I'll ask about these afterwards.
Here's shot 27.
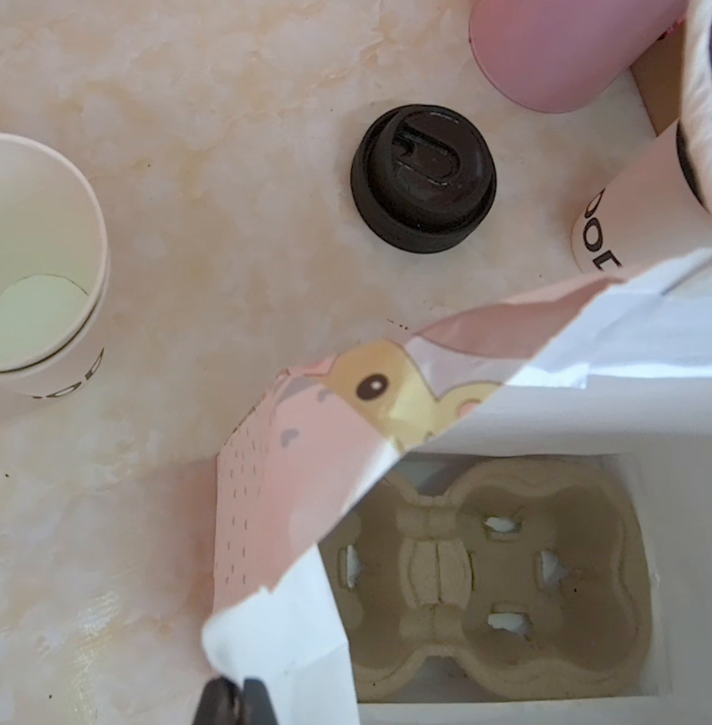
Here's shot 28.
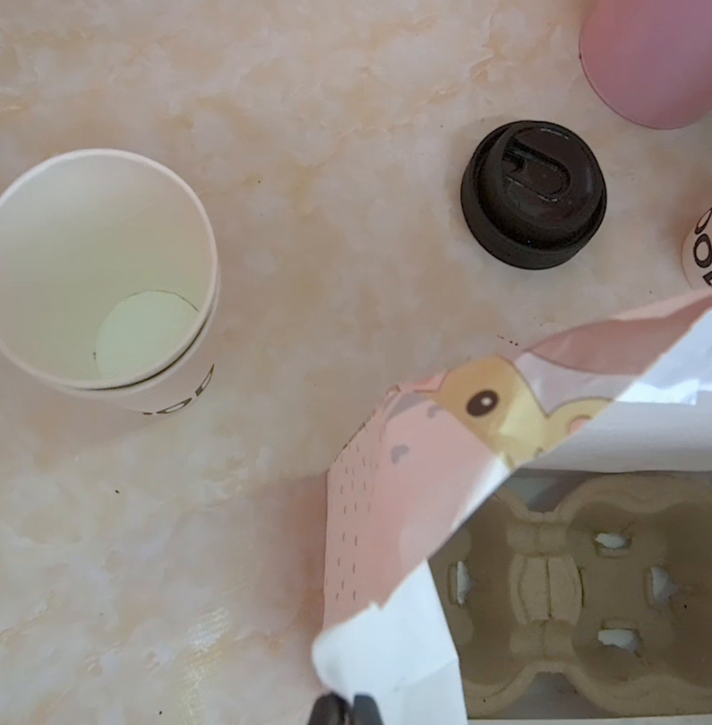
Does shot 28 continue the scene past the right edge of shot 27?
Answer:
No
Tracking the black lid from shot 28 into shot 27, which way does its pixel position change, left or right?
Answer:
Left
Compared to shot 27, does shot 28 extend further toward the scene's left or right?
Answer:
Left
